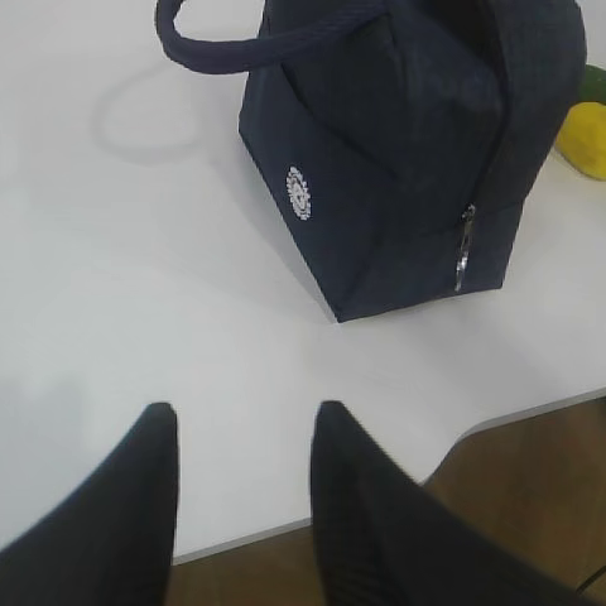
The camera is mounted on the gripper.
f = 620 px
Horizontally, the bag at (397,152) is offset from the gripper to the right.
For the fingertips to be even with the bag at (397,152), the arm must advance 0.206 m.
